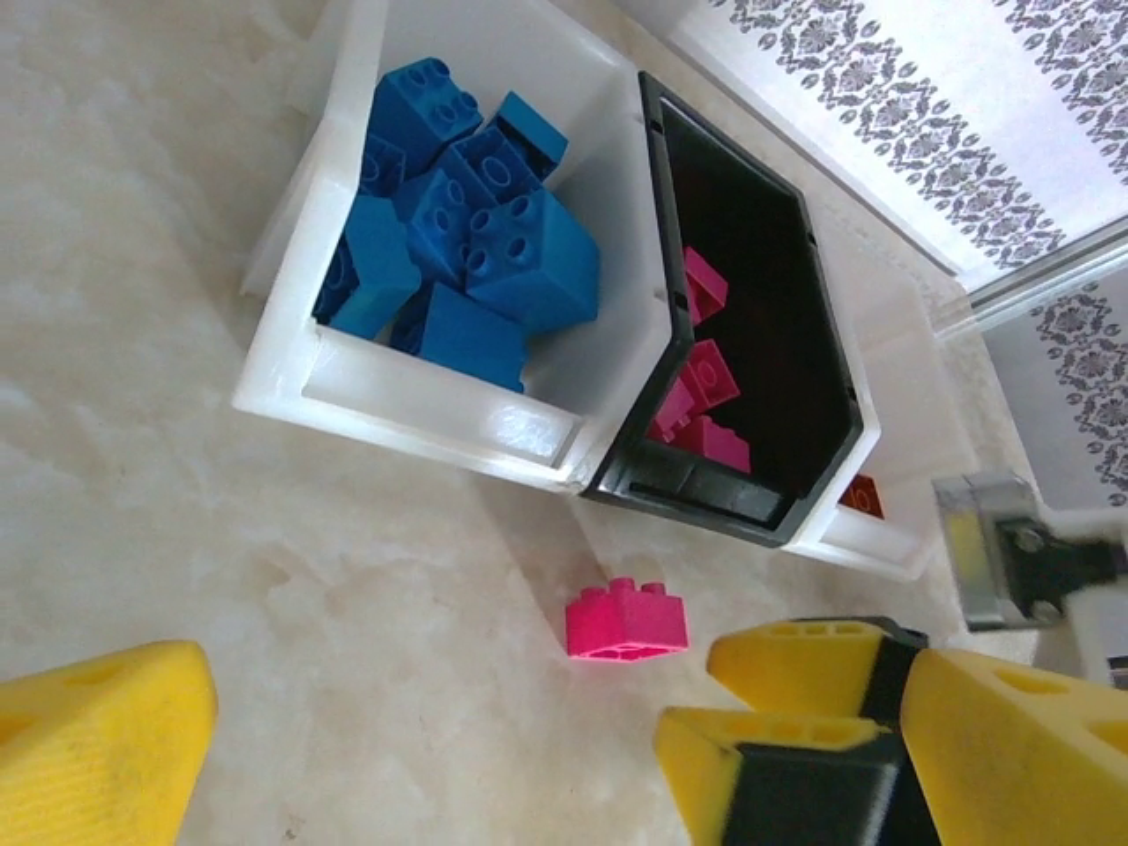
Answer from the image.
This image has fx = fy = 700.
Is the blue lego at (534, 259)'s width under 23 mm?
no
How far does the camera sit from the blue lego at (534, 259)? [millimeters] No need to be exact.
229
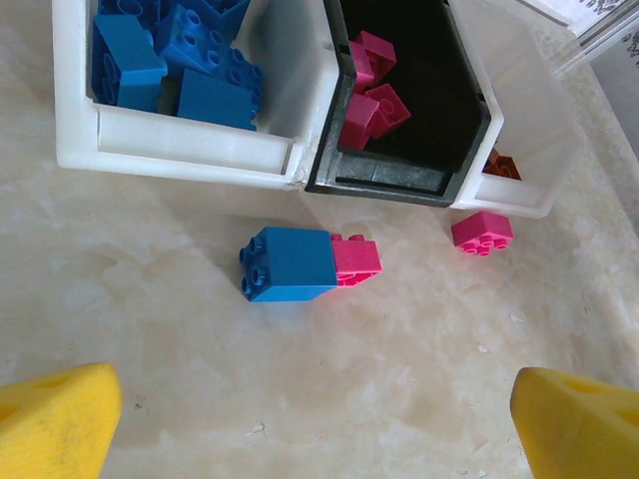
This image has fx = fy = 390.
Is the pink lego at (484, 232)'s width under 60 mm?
yes
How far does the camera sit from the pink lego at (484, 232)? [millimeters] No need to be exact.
294
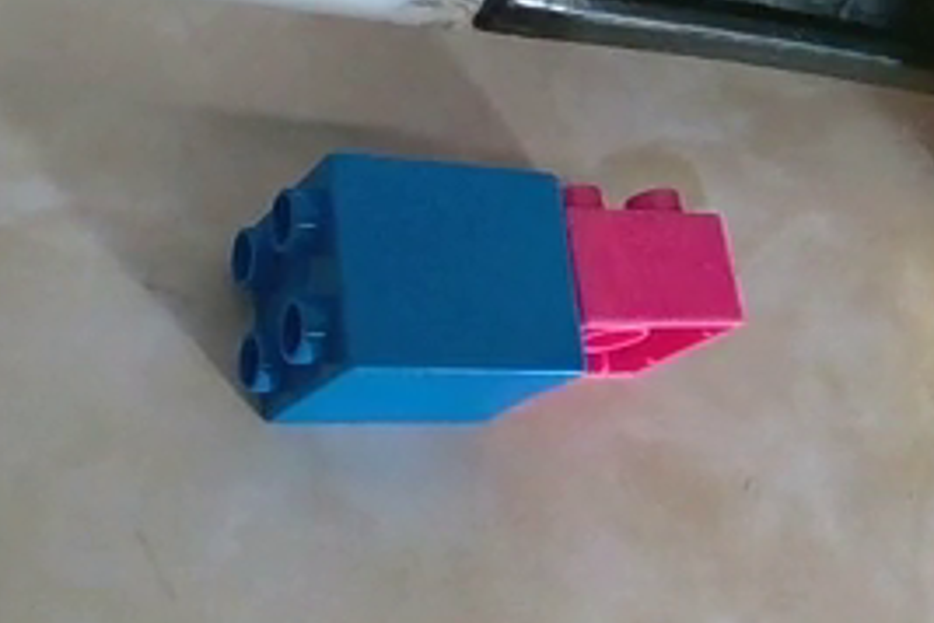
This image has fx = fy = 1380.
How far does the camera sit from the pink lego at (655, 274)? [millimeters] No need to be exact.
214
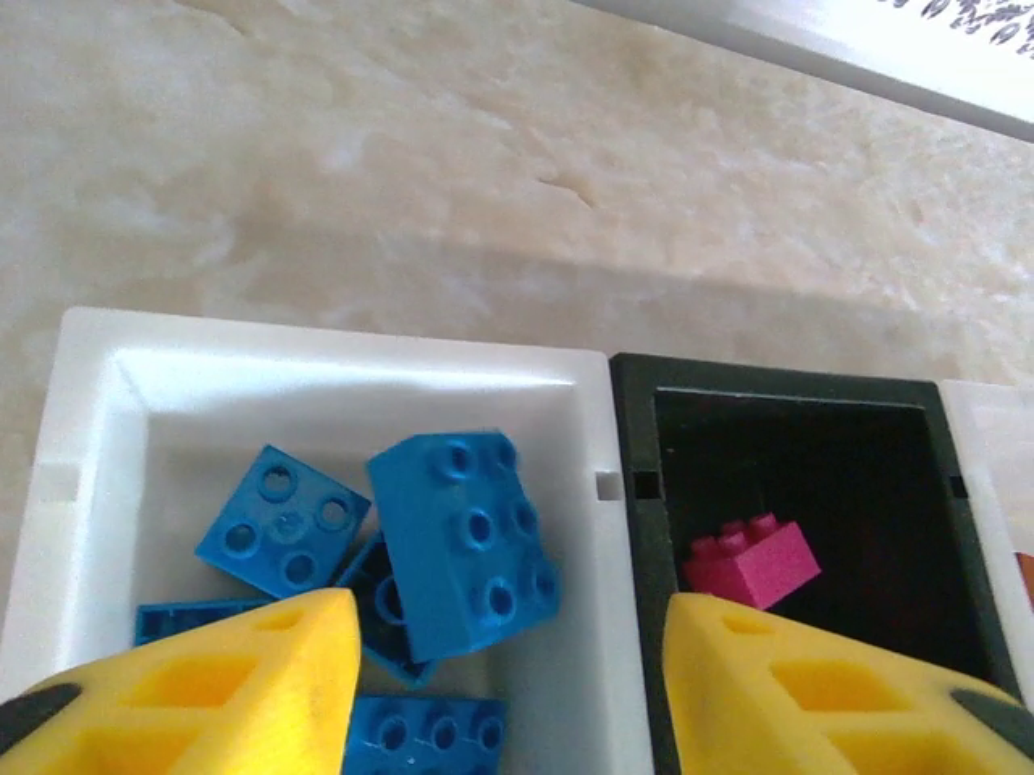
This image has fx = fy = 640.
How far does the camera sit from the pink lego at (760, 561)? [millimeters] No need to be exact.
212
